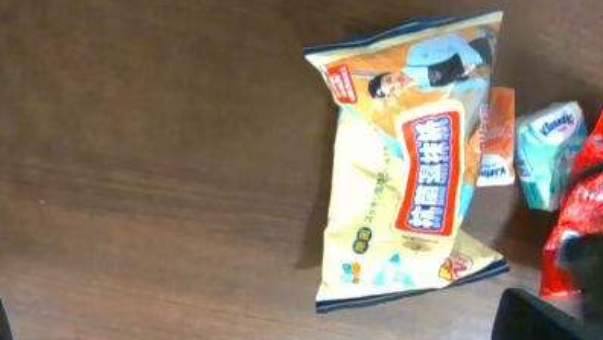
<question>Quick check: fingertips to the packet seen at x=550, y=130, along the approach axis, how far in cm? Digits only.</question>
<answer>27.1</answer>
<question>Which way to the packet seen at x=550, y=130 from the tool tip, left or right?</question>
<answer>right</answer>
